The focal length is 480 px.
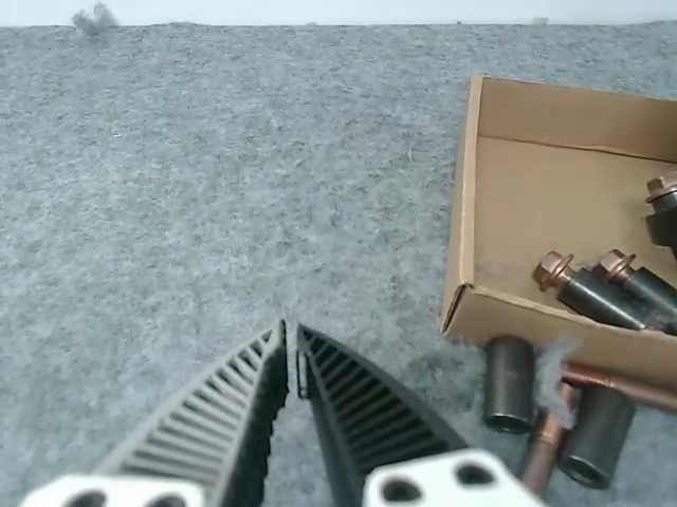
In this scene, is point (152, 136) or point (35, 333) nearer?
point (35, 333)

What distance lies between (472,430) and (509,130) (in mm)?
177

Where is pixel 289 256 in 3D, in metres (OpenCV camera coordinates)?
(-0.022, 0.000, 0.212)

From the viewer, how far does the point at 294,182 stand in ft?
0.774

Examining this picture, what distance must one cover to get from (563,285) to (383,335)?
8.3 cm

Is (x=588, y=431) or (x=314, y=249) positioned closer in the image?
(x=588, y=431)

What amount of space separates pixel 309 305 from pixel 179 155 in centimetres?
11.2

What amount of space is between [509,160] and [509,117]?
24 millimetres

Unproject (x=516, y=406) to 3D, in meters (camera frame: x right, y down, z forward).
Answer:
(0.064, 0.054, 0.172)

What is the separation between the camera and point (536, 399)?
0.176m

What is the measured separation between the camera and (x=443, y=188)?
0.235 m

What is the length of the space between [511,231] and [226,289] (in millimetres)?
141

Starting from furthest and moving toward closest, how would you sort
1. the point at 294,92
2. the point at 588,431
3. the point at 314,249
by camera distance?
the point at 294,92 > the point at 314,249 > the point at 588,431

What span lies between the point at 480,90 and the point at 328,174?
89 millimetres

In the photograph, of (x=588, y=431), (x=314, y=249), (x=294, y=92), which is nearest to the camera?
(x=588, y=431)

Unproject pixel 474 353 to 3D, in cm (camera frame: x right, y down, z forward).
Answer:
(5.4, 3.9, 19.1)

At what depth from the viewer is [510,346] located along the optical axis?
0.182 metres

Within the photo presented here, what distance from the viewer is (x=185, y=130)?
0.257m

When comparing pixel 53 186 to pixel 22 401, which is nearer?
pixel 22 401

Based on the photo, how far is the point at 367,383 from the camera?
104 millimetres

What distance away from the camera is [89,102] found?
272 mm

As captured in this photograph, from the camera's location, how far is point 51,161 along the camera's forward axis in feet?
0.812

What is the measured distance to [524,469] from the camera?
0.539 ft
